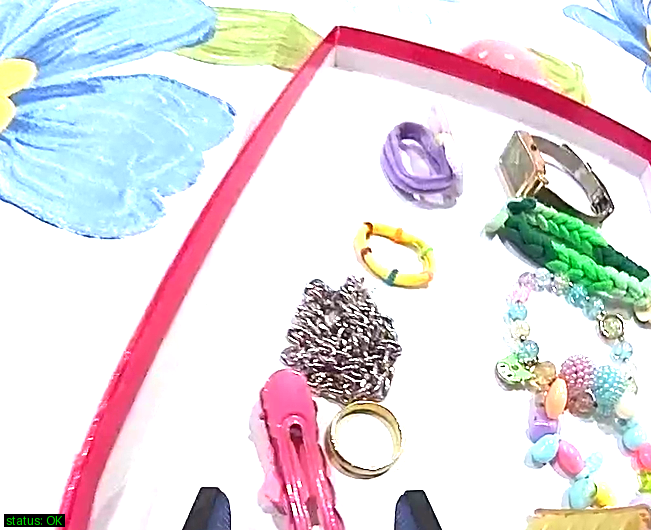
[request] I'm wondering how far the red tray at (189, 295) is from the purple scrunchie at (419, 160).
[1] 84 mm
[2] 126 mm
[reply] 2
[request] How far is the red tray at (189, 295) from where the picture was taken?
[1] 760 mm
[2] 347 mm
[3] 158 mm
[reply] 3
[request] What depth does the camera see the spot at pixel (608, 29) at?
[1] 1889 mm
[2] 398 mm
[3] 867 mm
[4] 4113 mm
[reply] 2
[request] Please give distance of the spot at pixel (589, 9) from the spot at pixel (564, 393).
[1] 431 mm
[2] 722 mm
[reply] 1
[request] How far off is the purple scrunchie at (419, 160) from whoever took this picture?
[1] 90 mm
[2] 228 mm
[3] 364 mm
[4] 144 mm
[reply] 2
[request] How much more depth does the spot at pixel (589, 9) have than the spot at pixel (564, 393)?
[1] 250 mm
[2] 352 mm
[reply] 1
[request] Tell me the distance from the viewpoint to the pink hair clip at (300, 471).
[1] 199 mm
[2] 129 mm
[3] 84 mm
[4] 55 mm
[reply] 2
